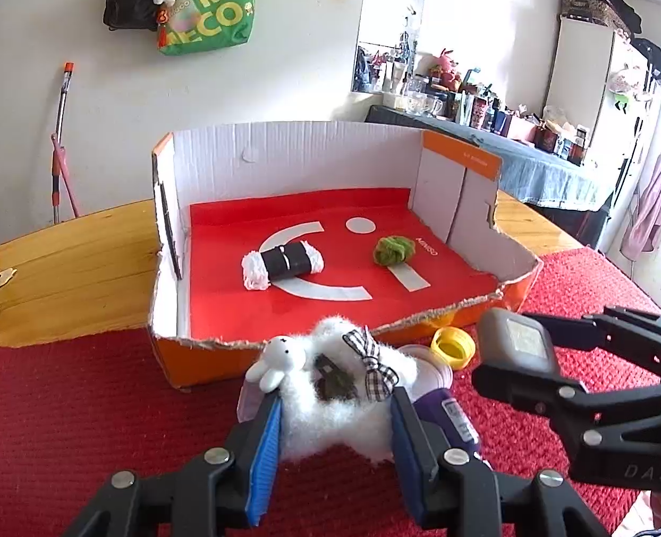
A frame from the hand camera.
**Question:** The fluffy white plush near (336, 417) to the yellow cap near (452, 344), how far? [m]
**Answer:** Looks like 0.138 meters.

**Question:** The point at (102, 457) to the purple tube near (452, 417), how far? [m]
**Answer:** Looks like 0.191 meters.

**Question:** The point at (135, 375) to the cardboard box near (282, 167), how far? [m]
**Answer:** Looks like 0.246 meters.

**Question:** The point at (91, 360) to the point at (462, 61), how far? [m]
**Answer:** Looks like 1.759 meters.

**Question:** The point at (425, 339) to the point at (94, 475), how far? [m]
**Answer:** Looks like 0.227 meters.

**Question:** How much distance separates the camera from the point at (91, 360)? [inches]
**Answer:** Close to 6.9 inches.

